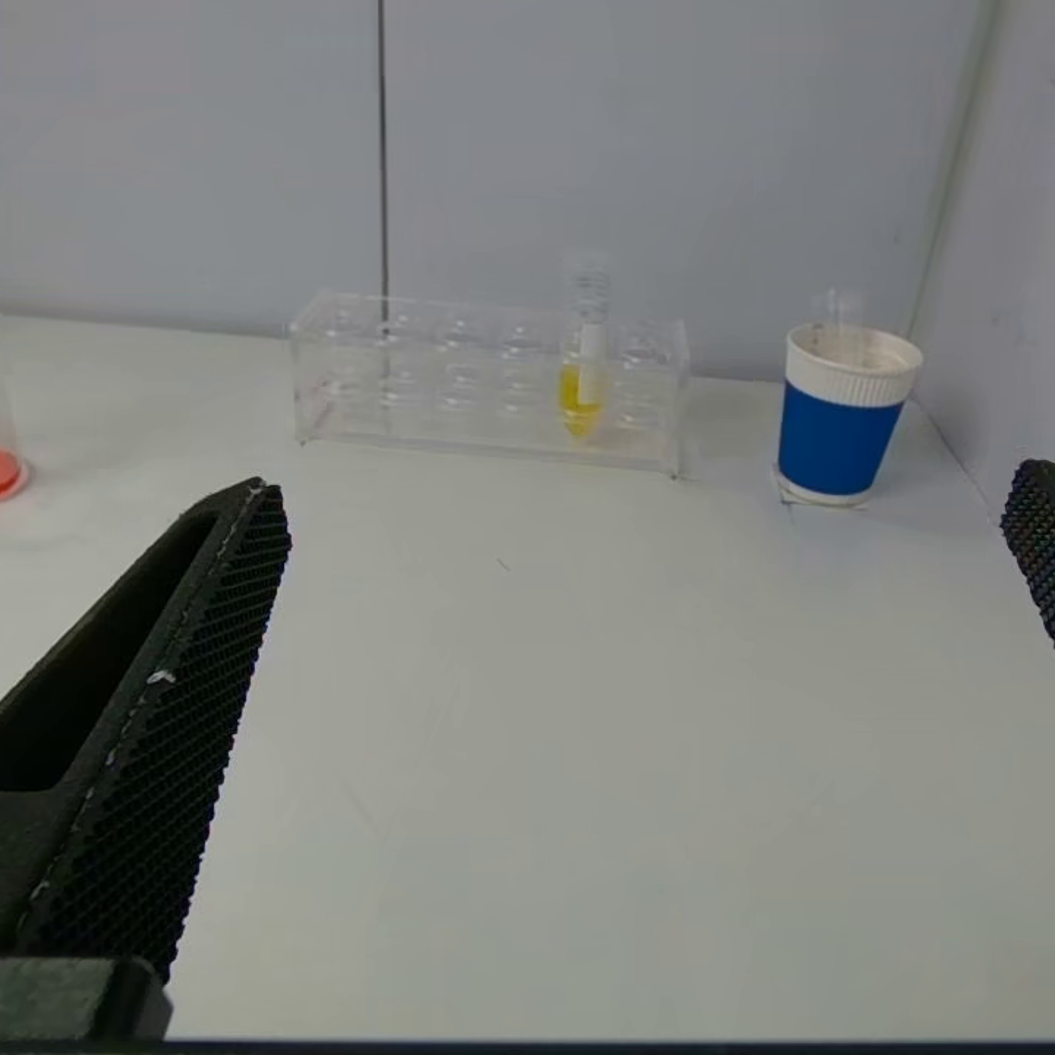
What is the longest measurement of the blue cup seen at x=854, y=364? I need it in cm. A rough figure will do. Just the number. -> 10
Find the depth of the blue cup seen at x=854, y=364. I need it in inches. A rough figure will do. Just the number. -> 22
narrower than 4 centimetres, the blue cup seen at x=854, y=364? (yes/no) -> no
